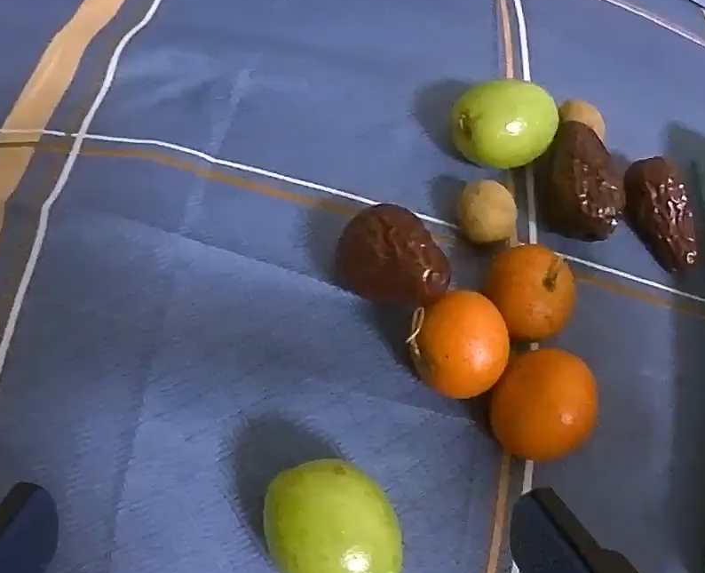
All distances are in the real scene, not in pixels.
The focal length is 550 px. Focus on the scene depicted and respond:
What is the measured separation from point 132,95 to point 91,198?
0.058 meters

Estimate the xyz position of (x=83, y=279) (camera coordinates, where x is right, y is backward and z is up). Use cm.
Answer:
(-10.1, -18.8, 0.4)

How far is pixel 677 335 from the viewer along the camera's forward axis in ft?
0.721

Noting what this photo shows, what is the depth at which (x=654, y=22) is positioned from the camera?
0.321 meters

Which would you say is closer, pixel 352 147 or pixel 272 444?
pixel 272 444

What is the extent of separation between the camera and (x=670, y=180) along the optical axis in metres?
0.220

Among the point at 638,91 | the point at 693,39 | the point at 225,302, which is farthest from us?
the point at 693,39

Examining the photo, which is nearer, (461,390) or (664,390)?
(461,390)

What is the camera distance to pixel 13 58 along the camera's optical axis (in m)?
0.231

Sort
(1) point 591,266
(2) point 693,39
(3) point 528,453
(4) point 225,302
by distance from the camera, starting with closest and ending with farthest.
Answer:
(3) point 528,453
(4) point 225,302
(1) point 591,266
(2) point 693,39

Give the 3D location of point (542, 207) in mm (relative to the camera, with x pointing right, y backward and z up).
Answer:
(85, -231, 36)

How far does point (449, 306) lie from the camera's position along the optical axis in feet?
0.575

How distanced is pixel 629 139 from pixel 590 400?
0.164m

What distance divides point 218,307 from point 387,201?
8.1 cm

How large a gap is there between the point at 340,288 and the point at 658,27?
32.2cm

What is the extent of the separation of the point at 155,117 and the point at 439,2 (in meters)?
0.175

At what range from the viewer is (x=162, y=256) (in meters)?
0.197

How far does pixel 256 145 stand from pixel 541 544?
18.7cm

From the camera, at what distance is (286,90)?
238 mm

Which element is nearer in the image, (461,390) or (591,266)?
(461,390)

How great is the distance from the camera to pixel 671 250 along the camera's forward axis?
22.4cm

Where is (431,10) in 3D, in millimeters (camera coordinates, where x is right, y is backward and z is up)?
(48, -277, 155)

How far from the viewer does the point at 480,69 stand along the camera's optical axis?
10.33 inches
